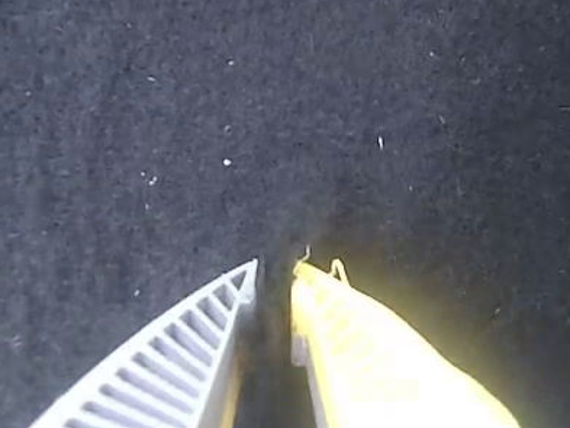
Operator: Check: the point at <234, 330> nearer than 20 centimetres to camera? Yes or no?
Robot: yes
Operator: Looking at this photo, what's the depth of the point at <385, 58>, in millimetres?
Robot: 138 millimetres
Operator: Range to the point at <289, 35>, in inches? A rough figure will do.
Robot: 5 inches
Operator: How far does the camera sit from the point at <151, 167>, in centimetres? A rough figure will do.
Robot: 14 centimetres
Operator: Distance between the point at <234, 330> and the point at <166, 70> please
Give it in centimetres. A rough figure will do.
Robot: 6 centimetres
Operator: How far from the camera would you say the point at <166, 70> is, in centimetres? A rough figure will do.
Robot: 14 centimetres
